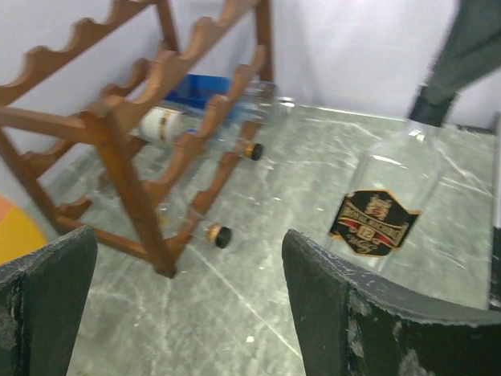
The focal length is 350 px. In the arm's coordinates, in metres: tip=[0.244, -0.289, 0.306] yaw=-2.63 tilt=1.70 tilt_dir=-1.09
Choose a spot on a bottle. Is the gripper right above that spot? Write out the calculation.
Bottle: at (400, 168)
Going straight down, the gripper lands: below the image
Error right in the image: about 0.157 m
Error up in the image: about 0.131 m
Image right, in the arm's axes = (cos(yaw), sin(yaw)) = (cos(-2.63), sin(-2.63)) = (-0.872, -0.490)
Image up, in the arm's axes = (-sin(yaw), cos(yaw)) = (0.490, -0.872)
Move = error right * image right + error up * image up = 0.157 * (-0.872, -0.490) + 0.131 * (0.490, -0.872) = (-0.073, -0.191) m
New position = tip + move = (0.244, -0.289) + (-0.073, -0.191) = (0.171, -0.480) m
Distance to move = sqrt((-0.073)^2 + (-0.191)^2) = 0.204 m
Lined up (within 0.02 m)? 0.204 >= 0.02, so no
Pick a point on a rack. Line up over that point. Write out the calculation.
Rack: at (99, 126)
Going straight down, the gripper lands: below the image
Error right in the image: about -0.093 m
Error up in the image: about 0.167 m
Image right, in the arm's axes = (cos(yaw), sin(yaw)) = (cos(-2.63), sin(-2.63)) = (-0.872, -0.490)
Image up, in the arm's axes = (-sin(yaw), cos(yaw)) = (0.490, -0.872)
Move = error right * image right + error up * image up = -0.093 * (-0.872, -0.490) + 0.167 * (0.490, -0.872) = (0.163, -0.100) m
New position = tip + move = (0.244, -0.289) + (0.163, -0.100) = (0.407, -0.389) m
Distance to move = sqrt(0.163^2 + (-0.100)^2) = 0.191 m
Lined up already (within 0.02 m)? 0.191 >= 0.02, so no
